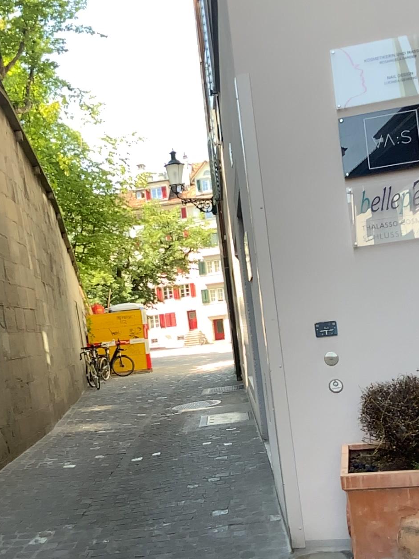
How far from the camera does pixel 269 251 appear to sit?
3.67m

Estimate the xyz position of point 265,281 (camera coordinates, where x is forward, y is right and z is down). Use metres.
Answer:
(3.73, 0.30, 0.01)

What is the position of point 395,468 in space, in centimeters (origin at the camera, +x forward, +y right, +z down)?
(303, 80, 81)

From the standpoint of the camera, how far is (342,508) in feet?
11.4

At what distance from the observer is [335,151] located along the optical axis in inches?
143

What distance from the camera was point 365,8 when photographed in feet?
11.9

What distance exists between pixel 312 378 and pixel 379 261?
0.68m

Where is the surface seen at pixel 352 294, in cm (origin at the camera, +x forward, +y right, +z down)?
(359, 72, 8)

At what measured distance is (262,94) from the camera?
147 inches

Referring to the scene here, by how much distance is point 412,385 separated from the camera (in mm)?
3045

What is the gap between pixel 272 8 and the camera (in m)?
3.73

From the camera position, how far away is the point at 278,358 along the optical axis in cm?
368

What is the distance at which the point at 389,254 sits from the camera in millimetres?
3557
